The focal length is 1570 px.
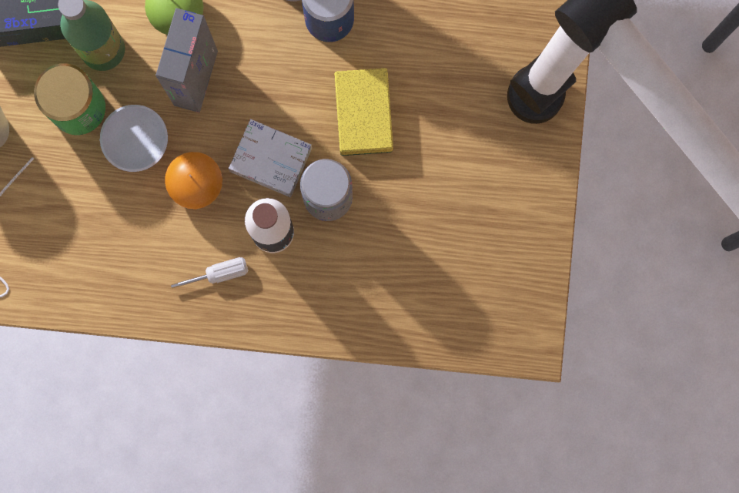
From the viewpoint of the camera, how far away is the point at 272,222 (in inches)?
74.76

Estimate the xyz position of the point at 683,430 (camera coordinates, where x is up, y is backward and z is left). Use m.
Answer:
(-0.340, -2.918, -0.582)

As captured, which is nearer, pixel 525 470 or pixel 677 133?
pixel 677 133

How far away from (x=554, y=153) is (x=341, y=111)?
0.948ft

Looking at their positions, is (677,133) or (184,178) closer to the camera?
(677,133)

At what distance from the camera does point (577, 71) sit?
2.10 m

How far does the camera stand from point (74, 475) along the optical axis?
290.4cm

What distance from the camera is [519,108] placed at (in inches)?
81.09

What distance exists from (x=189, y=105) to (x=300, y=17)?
19.5 centimetres

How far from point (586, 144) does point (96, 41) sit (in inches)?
49.75

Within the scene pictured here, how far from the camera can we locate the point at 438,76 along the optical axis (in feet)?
6.89

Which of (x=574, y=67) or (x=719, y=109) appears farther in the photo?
(x=719, y=109)

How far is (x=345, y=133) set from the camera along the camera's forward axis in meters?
2.06

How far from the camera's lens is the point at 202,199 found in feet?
6.64

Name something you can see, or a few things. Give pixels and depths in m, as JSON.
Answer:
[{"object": "bottle", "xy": [269, 225], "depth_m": 1.898}, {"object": "can", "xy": [69, 98], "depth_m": 1.981}]

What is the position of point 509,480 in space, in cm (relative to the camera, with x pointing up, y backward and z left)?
(-43.1, -290.7, -25.8)

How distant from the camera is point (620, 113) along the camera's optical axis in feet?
9.78

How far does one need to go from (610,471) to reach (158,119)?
1.25 m
